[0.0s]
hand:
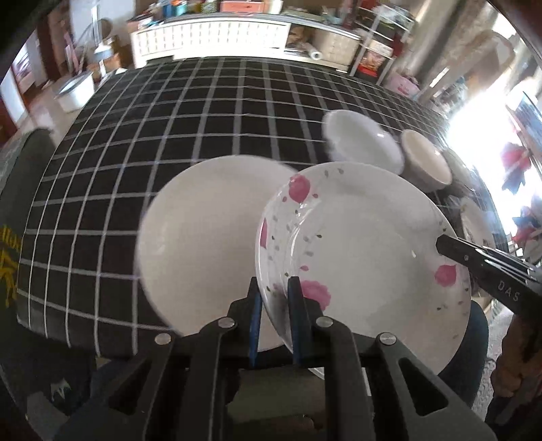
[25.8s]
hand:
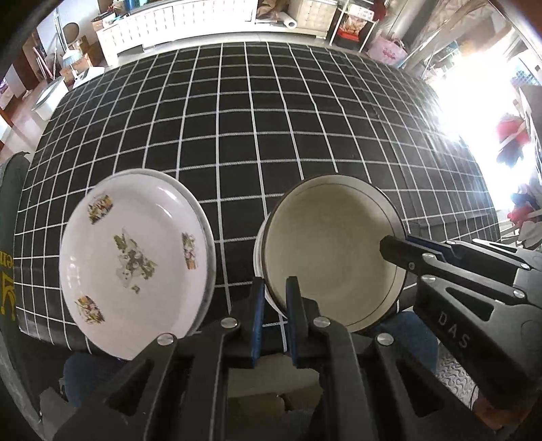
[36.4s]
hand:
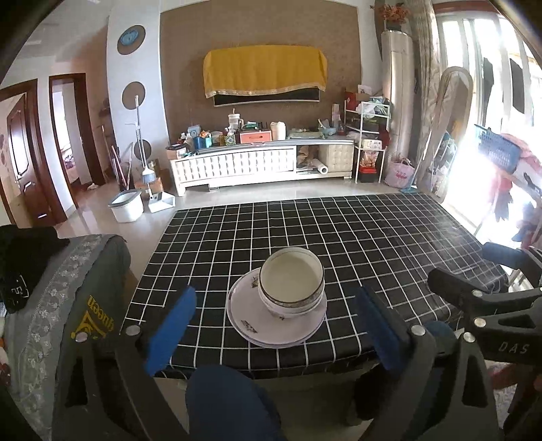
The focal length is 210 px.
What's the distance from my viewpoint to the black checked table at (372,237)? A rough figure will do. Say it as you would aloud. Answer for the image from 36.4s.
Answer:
Fifty-eight centimetres.
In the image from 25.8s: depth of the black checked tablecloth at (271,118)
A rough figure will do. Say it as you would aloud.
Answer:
Twenty-five centimetres.
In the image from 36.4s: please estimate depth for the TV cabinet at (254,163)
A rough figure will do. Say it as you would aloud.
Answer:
One hundred eighty-one centimetres.
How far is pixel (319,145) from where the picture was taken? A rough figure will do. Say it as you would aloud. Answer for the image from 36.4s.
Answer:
Two hundred one centimetres.
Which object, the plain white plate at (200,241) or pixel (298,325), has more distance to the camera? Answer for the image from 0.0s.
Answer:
The plain white plate at (200,241).
